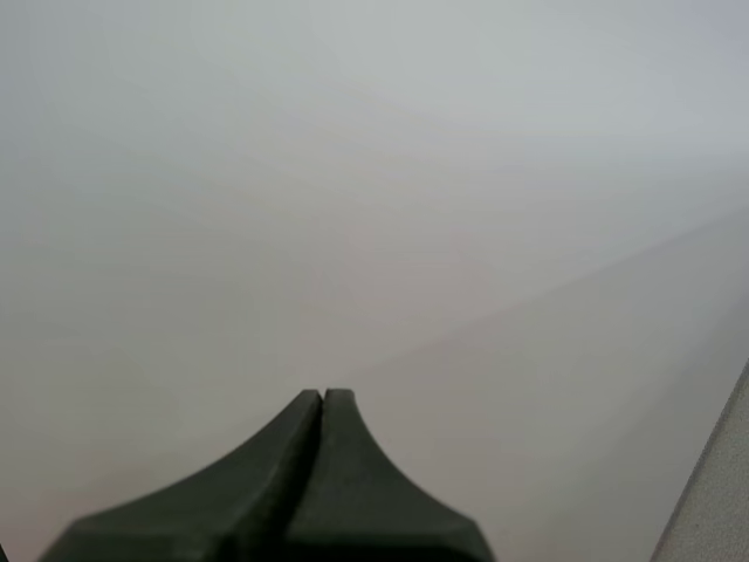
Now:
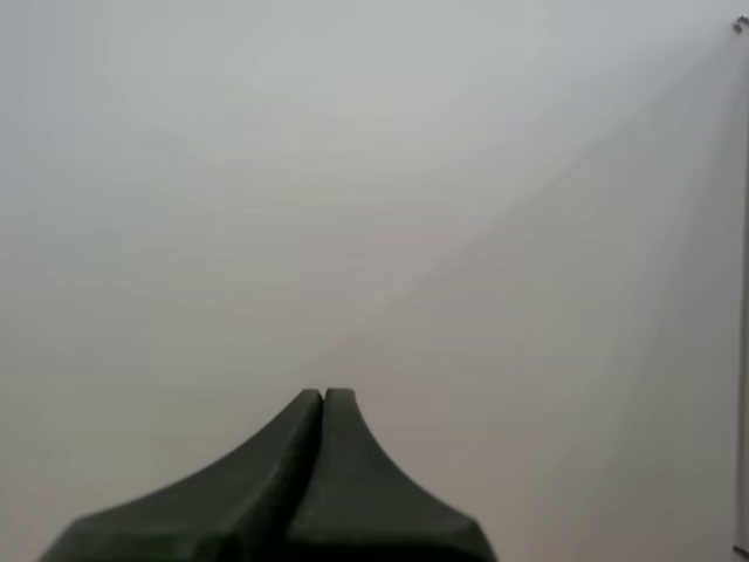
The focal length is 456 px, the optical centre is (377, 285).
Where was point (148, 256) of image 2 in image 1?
[89, 246]
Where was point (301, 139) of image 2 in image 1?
[296, 154]
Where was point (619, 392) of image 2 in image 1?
[566, 485]
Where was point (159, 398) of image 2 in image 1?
[89, 393]
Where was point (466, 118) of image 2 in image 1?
[500, 177]
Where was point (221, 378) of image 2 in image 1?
[160, 389]
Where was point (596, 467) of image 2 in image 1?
[520, 541]
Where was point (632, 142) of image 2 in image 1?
[676, 250]
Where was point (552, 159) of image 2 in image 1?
[582, 248]
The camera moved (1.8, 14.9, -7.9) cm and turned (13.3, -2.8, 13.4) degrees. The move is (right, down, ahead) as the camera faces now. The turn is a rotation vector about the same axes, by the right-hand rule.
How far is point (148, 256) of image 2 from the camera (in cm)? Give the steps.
Match in image 1: (89, 246)
Lens distortion: small
With the camera's turn undone = (89, 246) rotated by (-13.3, 2.8, -13.4) degrees = (124, 416)
Shift in y = 416 - 256 = 160 px
Pixels from centre = 416 - 285 = 131 px
Depth = (focal length * move down - pixels from centre * move ahead) / shift = (456 * 14.9 - 131 * (-7.9)) / 160 = (6794.4 - (-1034.9)) / 160 = 7829.3 / 160 = 48.9 cm
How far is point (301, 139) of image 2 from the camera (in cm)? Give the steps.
Match in image 1: (296, 154)
Lens distortion: small
With the camera's turn undone = (296, 154) rotated by (-13.3, 2.8, -13.4) degrees = (306, 282)
Shift in y = 282 - 139 = 143 px
Pixels from centre = 282 - 285 = -3 px
Depth = (focal length * move down - pixels from centre * move ahead) / shift = (456 * 14.9 - (-3) * (-7.9)) / 143 = (6794.4 - 23.7) / 143 = 6770.7 / 143 = 47.3 cm
